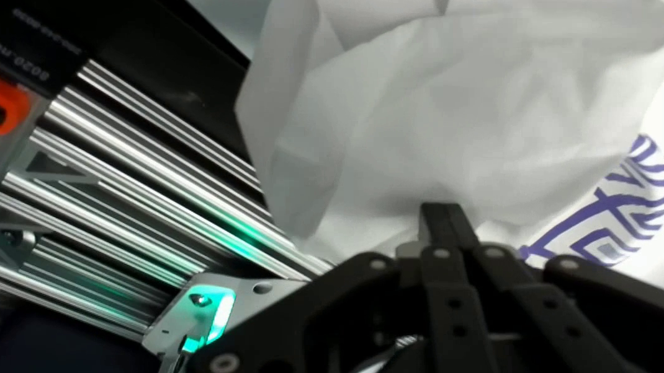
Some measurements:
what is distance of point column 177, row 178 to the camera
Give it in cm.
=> 24.4 cm
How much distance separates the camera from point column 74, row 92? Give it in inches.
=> 8.7 in
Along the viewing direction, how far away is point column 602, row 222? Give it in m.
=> 0.252 m
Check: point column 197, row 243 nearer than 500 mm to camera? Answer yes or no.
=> Yes
